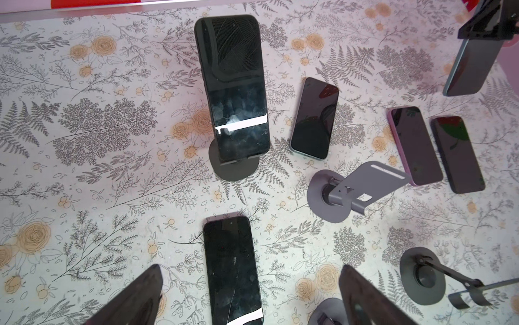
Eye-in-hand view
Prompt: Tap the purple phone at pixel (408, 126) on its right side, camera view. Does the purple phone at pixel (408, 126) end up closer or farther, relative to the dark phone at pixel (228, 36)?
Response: closer

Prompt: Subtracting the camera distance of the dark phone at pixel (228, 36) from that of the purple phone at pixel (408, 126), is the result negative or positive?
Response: positive

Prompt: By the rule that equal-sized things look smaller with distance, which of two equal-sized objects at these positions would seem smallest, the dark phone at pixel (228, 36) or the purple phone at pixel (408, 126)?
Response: the purple phone

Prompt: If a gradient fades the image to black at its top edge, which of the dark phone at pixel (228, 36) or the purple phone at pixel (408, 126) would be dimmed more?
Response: the dark phone

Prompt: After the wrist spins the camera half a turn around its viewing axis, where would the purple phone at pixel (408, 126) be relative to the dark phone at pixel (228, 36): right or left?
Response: left

